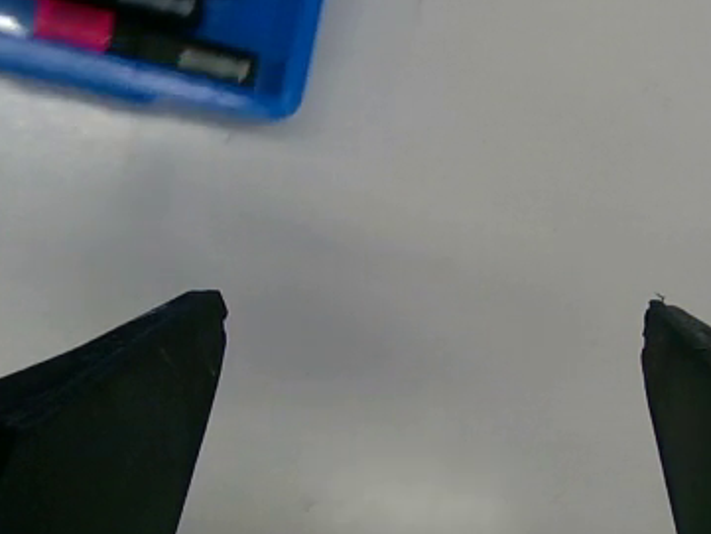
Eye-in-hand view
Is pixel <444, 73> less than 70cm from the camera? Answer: Yes.
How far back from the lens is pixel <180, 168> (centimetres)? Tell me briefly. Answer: Pixel <180, 168> is at a depth of 42.3cm.
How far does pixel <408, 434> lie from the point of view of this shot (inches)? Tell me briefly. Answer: The distance between the lens and pixel <408, 434> is 18.6in.
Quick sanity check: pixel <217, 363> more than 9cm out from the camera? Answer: Yes.
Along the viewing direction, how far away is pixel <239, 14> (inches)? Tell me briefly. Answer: Relative to the camera, pixel <239, 14> sits at a depth of 16.3in.
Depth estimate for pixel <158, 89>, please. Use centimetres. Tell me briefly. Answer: Pixel <158, 89> sits 33.7cm from the camera.
